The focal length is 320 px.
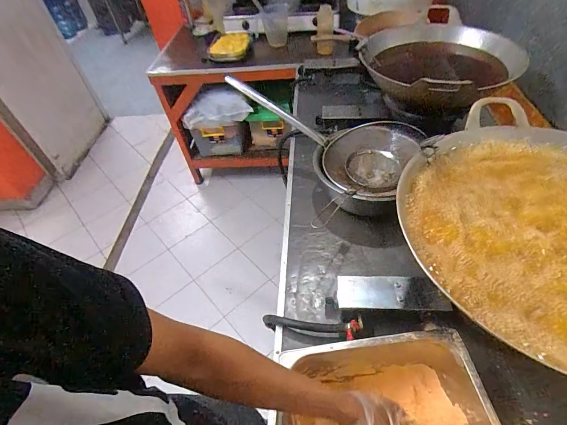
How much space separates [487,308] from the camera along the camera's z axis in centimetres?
46.0

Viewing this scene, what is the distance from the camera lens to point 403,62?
1183 mm

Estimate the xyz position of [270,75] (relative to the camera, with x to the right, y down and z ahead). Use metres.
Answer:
(-0.065, -0.723, 1.720)

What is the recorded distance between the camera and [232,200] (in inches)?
84.97

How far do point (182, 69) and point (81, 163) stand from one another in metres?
1.325

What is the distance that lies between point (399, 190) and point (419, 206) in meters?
0.049

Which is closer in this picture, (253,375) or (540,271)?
(253,375)

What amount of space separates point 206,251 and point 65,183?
128.1cm

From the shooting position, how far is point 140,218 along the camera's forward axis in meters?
2.183

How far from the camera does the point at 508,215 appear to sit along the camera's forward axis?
0.563 meters

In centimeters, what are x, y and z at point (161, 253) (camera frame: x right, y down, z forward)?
(-72.7, 24.9, 198.0)

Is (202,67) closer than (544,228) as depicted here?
No

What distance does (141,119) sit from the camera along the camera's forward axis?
2659mm

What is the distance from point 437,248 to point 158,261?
5.698ft

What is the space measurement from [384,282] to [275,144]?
150.3 centimetres

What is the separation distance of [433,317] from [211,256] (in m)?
1.446

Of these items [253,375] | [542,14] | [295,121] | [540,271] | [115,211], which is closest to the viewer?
[253,375]

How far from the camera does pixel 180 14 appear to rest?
82.49 inches

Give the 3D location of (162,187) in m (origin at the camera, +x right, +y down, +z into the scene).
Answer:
(-0.847, -0.175, 2.345)

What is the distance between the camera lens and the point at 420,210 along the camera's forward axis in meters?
0.605

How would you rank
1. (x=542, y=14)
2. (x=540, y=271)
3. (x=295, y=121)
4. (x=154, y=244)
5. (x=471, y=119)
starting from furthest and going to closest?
1. (x=154, y=244)
2. (x=542, y=14)
3. (x=295, y=121)
4. (x=471, y=119)
5. (x=540, y=271)

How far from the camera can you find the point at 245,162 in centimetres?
220.4

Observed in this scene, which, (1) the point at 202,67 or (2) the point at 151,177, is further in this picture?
(2) the point at 151,177
